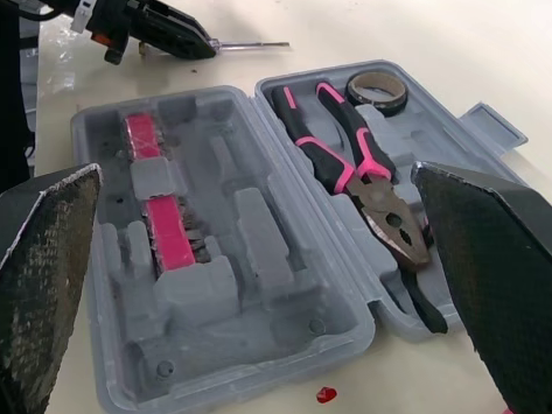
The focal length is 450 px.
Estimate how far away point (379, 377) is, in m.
0.195
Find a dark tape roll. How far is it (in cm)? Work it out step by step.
Position in the image: (365, 83)
Edges: (348, 80), (406, 101)
Apparent size = √((406 - 348)² + (101 - 80)²) = 62 px
Actual size ≈ 4.3 cm
Depth = focal length · actual size / apparent size = 450 · 4.3 / 62 = 31.2 cm
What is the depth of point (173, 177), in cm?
26.2
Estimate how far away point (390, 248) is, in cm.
22.8
